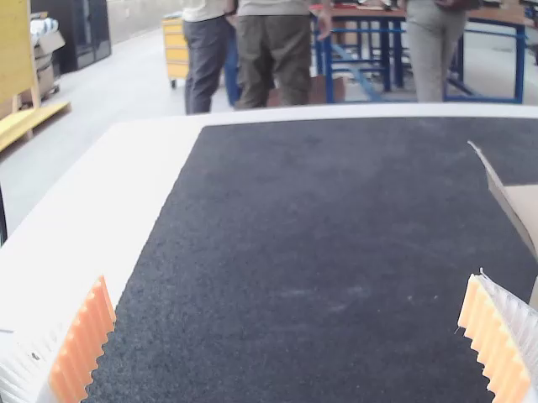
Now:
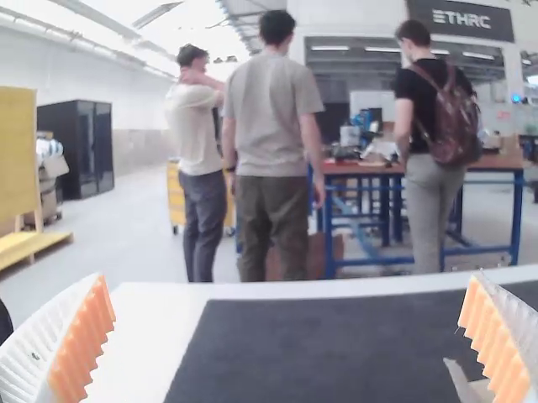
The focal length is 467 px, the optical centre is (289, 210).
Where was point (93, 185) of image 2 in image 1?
[90, 55]
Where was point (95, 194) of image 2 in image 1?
[92, 63]
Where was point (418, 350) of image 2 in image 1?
[429, 168]
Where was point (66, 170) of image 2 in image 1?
[62, 44]
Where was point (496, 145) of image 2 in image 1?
[497, 1]
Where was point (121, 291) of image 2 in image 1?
[112, 132]
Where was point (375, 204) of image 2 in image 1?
[375, 51]
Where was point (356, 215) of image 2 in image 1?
[357, 60]
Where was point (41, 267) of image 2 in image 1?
[39, 140]
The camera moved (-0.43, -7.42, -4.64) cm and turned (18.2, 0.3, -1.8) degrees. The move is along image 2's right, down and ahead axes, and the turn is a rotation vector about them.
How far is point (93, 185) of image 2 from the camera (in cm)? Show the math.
In image 1: (90, 55)
Lens distortion: too large to triangulate
Depth ≈ 748.4 cm
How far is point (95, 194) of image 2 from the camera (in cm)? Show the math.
In image 1: (92, 63)
Lens distortion: too large to triangulate
Depth ≈ 758.3 cm
